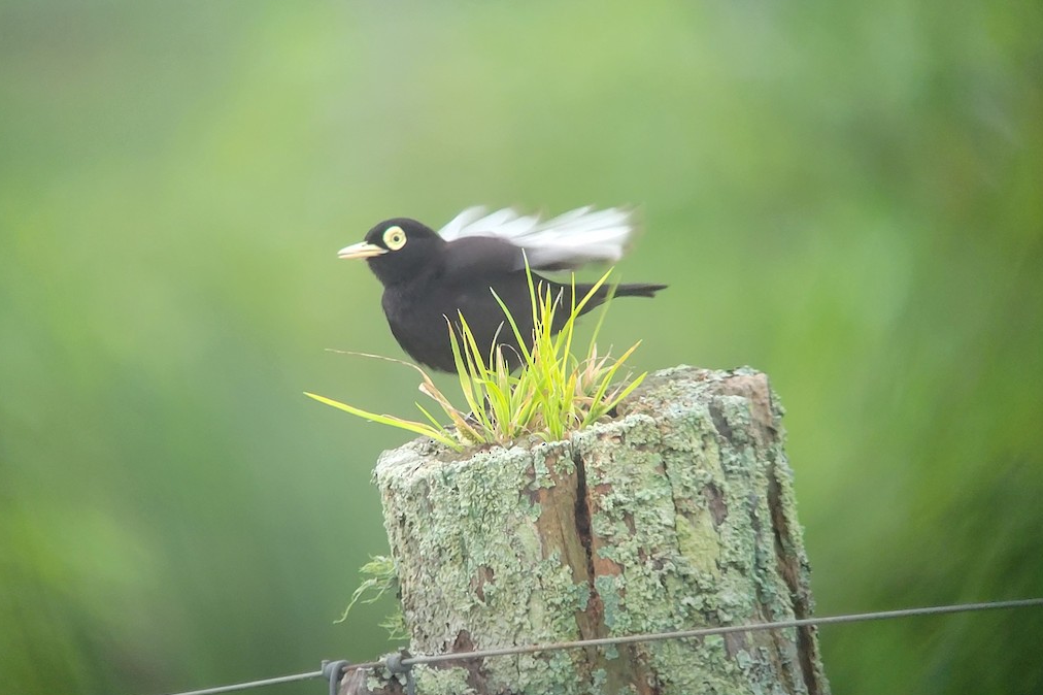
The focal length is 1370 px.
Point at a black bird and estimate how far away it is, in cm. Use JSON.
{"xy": [488, 268], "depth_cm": 63.0}
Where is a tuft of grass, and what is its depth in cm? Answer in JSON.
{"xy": [517, 392], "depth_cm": 53.5}
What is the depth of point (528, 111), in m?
0.666
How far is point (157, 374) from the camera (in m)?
0.647
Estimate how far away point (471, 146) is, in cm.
66.5
